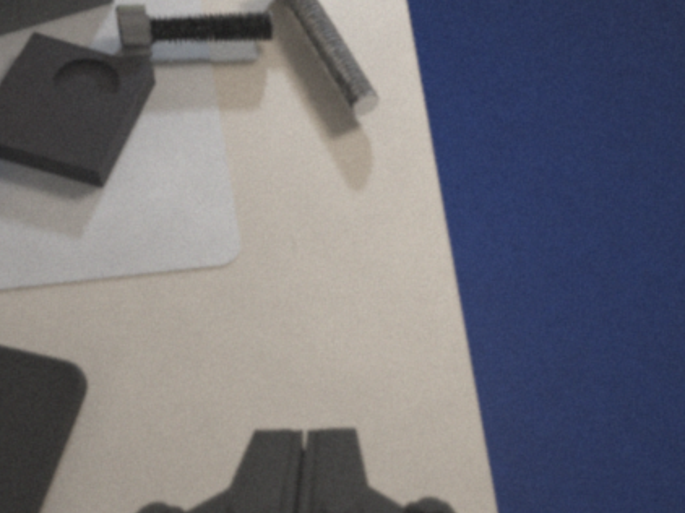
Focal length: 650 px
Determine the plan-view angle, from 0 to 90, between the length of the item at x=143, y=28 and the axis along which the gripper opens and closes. ~12 degrees
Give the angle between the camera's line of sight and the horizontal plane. ~60 degrees
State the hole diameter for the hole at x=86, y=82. ~3.0 centimeters
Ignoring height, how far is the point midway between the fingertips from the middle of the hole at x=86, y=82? ~22.7 centimeters
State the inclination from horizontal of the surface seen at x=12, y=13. ~90 degrees
